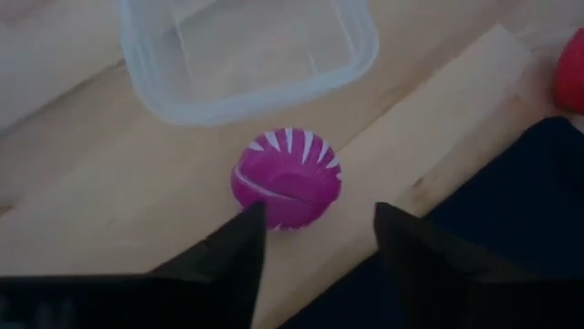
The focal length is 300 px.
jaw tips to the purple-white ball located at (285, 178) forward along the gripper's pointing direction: 1.3 inches.
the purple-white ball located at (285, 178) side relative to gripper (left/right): Left.
